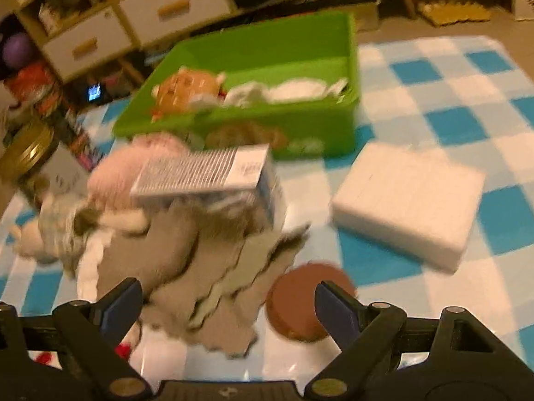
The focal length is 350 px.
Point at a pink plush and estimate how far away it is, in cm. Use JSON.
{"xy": [113, 177], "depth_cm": 29.2}
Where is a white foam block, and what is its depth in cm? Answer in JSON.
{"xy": [415, 202], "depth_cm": 20.2}
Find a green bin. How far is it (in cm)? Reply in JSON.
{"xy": [315, 45], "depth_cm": 40.7}
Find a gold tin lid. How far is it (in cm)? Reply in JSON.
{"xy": [31, 143], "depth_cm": 32.6}
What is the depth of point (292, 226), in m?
0.269
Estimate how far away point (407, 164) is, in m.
0.223
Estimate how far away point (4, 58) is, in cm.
119.5
